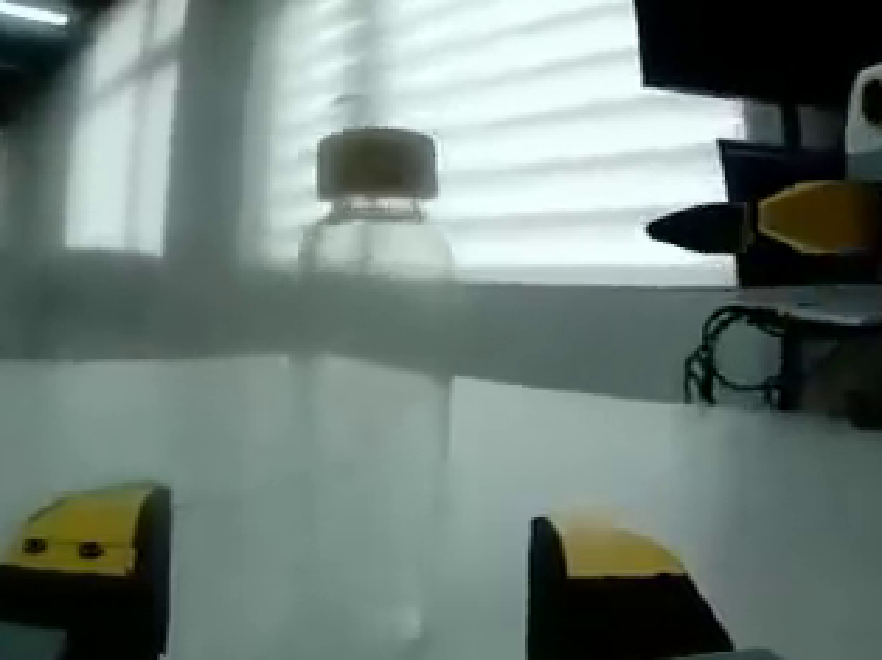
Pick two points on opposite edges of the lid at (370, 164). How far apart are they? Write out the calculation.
Real size ≈ 4.6 cm
Edges: (318, 164), (436, 164)
Size in pixels = 436 - 318 = 118 px
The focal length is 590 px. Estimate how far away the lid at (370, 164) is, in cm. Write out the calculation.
Depth = focal length · real size / size in pixels = 590 · 4.6 / 118 = 23.0 cm
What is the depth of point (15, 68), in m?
4.348
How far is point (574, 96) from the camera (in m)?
1.413
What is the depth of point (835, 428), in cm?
50.8
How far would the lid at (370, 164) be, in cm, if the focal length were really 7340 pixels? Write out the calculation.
Depth = focal length · real size / size in pixels = 7340 · 4.6 / 118 = 286.1 cm
